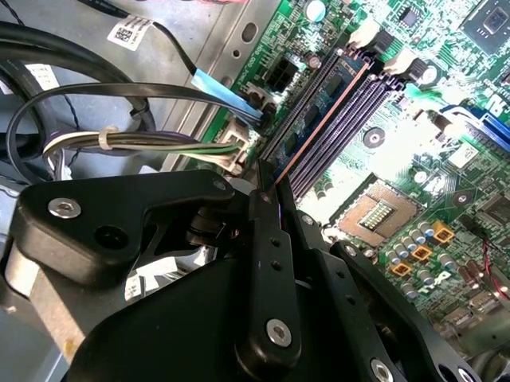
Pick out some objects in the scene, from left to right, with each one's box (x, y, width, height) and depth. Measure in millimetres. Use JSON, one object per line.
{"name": "black cable", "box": [0, 21, 155, 110], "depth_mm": 108}
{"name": "black cable", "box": [6, 83, 249, 100], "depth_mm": 123}
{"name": "bundled wire cable", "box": [44, 127, 195, 53], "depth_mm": 114}
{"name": "green motherboard", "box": [232, 0, 278, 330], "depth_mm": 192}
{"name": "black RAM slot", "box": [261, 53, 79, 106], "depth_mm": 155}
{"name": "black RAM slot", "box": [290, 76, 115, 121], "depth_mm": 155}
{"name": "cylindrical capacitor", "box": [304, 52, 18, 18], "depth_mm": 140}
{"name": "cylindrical capacitor", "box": [386, 251, 15, 15], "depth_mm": 213}
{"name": "cylindrical capacitor", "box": [394, 244, 15, 15], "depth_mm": 210}
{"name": "cylindrical capacitor", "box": [401, 283, 17, 17], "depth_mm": 232}
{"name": "cylindrical capacitor", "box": [402, 236, 16, 15], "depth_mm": 208}
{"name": "cylindrical capacitor", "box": [410, 229, 16, 15], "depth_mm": 205}
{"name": "cylindrical capacitor", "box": [418, 270, 16, 16], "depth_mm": 226}
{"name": "cylindrical capacitor", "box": [418, 222, 17, 15], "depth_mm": 200}
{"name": "cylindrical capacitor", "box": [438, 253, 20, 18], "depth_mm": 213}
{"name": "cylindrical capacitor", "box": [458, 266, 22, 23], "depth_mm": 222}
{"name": "cylindrical capacitor", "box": [466, 259, 18, 20], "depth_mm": 220}
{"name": "red wire", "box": [482, 240, 28, 61], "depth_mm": 215}

